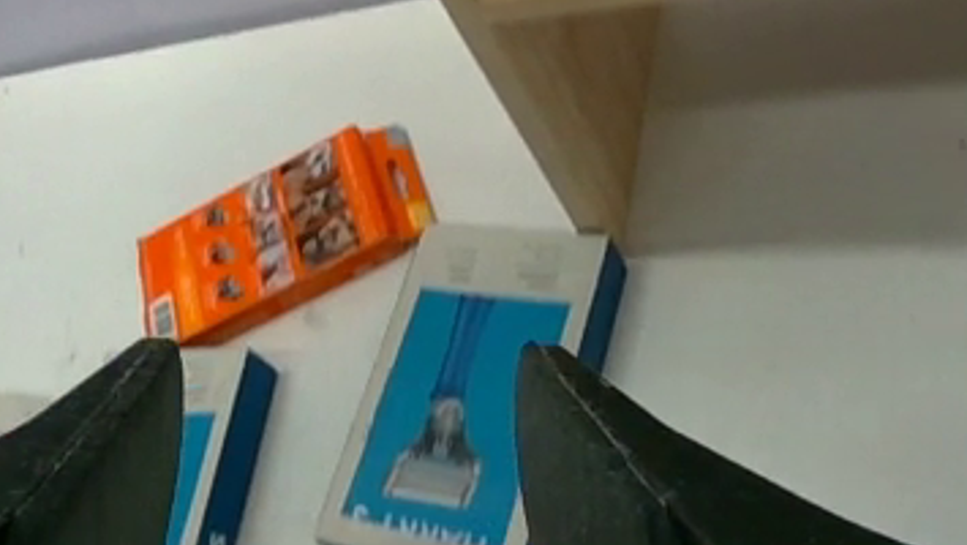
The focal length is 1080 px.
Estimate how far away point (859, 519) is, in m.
0.46
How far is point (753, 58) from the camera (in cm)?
61.7
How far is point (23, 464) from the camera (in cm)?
9.6
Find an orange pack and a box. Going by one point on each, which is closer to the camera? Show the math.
Orange pack: at (344, 203), depth: about 67.1 cm
Box: at (423, 489), depth: about 53.2 cm
Compare the depths: 53.2 < 67.1
Closer: box
